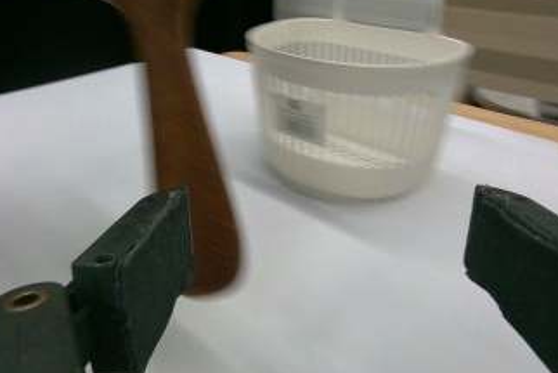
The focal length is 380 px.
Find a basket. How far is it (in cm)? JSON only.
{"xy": [357, 82], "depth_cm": 22.3}
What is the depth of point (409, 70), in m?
0.218
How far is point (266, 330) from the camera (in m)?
0.187
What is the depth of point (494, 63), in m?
1.300
